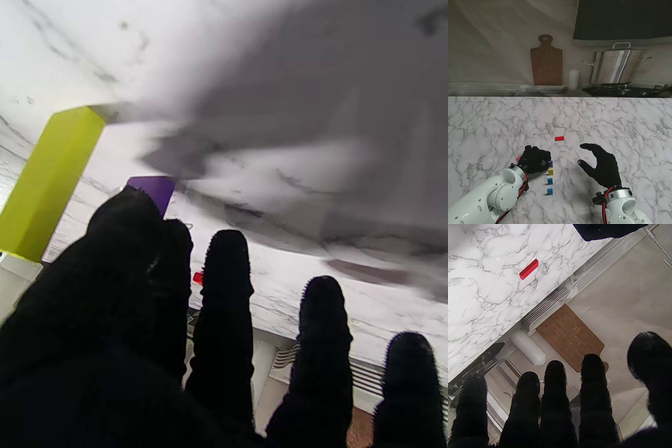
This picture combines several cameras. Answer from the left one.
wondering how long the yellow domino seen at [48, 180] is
~43 millimeters
